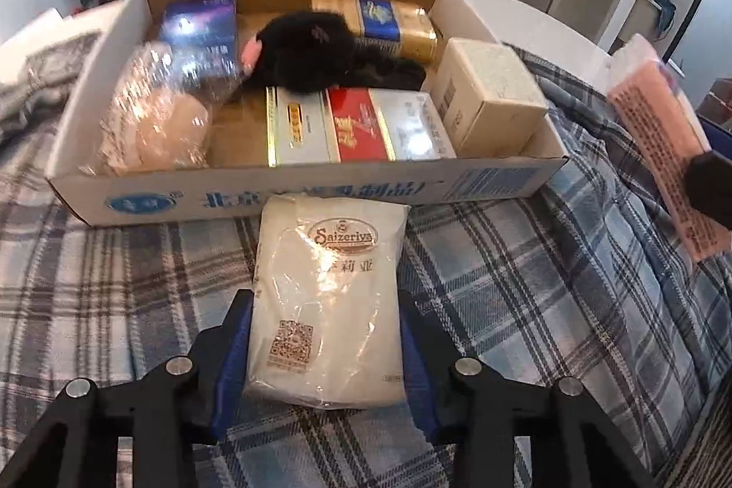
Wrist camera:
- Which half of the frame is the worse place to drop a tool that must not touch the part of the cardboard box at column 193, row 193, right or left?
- Left.
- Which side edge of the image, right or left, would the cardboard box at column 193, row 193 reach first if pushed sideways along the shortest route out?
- Left.
